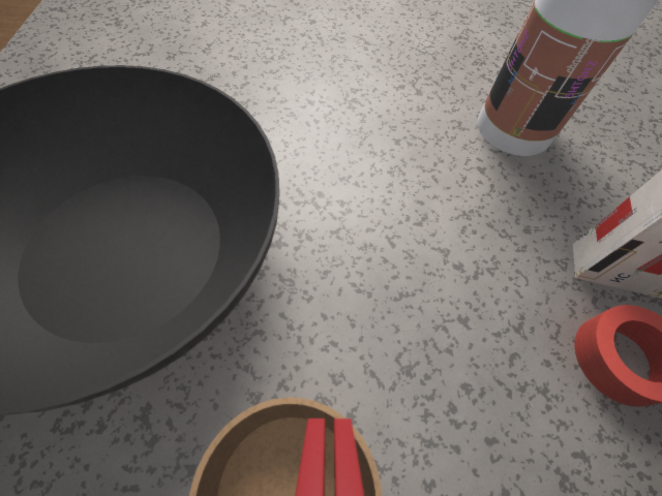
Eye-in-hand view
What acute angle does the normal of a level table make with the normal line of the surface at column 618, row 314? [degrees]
0

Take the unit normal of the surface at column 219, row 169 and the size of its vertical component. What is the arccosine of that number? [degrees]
43

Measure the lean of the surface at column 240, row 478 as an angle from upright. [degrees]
90

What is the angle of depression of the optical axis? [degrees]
60

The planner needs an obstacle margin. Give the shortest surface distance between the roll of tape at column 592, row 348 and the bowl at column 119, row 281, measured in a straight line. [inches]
7

